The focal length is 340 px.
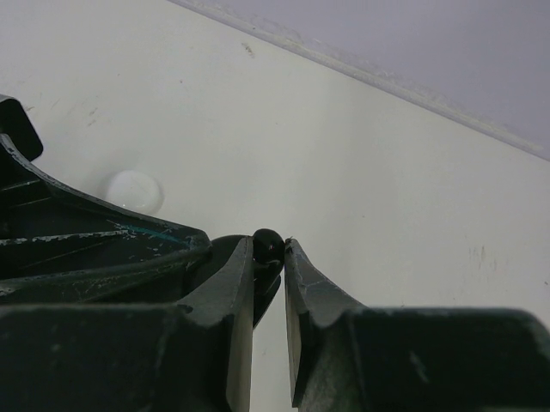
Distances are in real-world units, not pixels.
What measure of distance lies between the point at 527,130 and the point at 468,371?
649 mm

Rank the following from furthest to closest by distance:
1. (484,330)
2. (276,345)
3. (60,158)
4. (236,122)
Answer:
(236,122), (60,158), (276,345), (484,330)

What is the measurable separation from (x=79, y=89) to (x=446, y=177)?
0.480 m

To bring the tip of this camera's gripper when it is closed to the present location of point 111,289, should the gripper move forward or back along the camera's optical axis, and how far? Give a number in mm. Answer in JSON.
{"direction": "back", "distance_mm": 23}

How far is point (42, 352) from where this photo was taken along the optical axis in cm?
3.2

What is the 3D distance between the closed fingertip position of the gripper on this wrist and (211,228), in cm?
19.7

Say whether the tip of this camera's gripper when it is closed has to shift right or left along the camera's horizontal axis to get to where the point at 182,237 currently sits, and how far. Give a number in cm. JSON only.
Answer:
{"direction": "left", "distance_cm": 3.8}

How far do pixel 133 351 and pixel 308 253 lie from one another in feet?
1.073

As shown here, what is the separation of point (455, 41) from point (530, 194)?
0.852 ft

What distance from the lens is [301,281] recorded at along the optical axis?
9.4 centimetres

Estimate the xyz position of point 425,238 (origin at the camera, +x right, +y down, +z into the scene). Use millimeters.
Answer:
(184, 38, 408)

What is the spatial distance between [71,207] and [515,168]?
609 mm

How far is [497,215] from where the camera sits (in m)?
0.464

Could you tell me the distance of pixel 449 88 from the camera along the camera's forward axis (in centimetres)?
50.5

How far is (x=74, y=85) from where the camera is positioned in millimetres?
372

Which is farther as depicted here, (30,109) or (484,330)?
(30,109)

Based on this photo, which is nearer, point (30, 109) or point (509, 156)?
point (30, 109)

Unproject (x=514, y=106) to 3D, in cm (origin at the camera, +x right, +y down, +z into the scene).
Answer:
(36.2, -15.3, 50.2)

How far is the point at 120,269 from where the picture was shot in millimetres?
126

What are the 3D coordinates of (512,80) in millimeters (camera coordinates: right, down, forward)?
(338, -180, 471)

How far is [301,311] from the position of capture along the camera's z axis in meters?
0.072

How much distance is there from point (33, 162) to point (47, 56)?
14.9 centimetres

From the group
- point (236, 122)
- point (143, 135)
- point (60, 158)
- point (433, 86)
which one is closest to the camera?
point (60, 158)

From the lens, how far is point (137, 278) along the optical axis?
0.428 ft

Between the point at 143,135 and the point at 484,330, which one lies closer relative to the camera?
the point at 484,330

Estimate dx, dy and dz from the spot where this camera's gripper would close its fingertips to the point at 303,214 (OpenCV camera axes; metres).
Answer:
(0.034, -0.009, 0.225)

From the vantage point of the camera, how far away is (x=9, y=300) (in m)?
0.109
